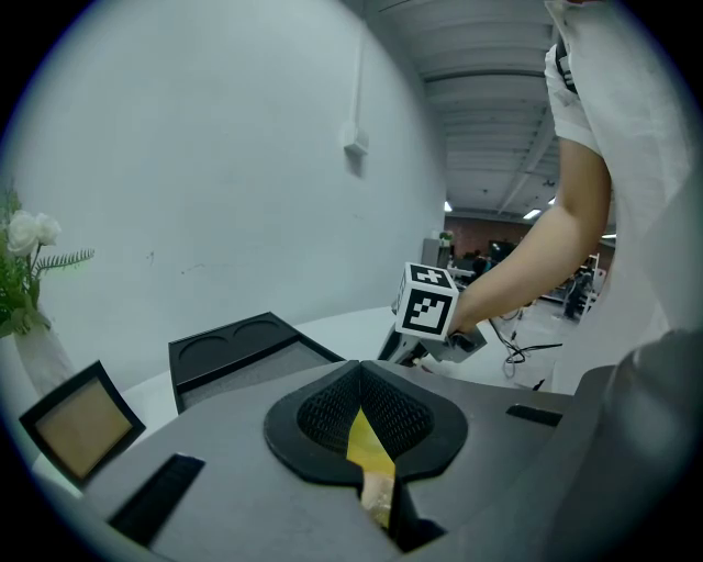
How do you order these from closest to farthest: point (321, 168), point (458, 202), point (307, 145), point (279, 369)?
point (279, 369) → point (307, 145) → point (321, 168) → point (458, 202)

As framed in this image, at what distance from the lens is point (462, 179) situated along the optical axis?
2.812 meters

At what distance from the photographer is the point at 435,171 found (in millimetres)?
1353

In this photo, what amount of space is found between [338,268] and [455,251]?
5538 millimetres

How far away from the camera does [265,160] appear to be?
0.298 m

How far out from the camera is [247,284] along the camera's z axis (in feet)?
1.105

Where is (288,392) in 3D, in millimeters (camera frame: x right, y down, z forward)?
(-29, 48, 61)

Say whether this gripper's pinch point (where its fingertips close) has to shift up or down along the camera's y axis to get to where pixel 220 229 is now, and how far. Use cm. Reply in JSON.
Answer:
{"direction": "up", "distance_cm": 15.4}

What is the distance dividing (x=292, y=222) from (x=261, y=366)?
0.335 m

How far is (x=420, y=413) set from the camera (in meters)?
0.054

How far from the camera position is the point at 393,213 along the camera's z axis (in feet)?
2.670

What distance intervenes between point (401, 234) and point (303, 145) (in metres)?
0.710

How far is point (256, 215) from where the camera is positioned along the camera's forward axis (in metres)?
0.321

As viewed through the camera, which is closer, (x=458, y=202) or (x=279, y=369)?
(x=279, y=369)

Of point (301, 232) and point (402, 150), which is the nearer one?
point (301, 232)

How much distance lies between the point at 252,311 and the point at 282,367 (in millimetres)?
208

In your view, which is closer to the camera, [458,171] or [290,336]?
[290,336]

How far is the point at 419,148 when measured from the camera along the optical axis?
3.117ft

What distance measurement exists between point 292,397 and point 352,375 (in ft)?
0.132

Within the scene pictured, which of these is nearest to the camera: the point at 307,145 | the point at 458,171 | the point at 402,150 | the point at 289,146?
the point at 289,146

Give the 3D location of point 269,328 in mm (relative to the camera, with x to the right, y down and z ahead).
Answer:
(-156, 88, 277)

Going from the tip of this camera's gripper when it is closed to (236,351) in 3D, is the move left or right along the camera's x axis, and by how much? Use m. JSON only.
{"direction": "left", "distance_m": 0.184}

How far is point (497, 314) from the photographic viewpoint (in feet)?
0.584

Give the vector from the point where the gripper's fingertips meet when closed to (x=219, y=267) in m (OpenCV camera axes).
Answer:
(-0.284, -0.080, 0.171)

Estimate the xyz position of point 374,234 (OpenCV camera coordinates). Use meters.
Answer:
(0.081, -0.202, 0.706)

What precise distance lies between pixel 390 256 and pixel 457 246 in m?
5.119

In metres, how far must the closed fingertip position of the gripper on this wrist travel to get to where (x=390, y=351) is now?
0.212
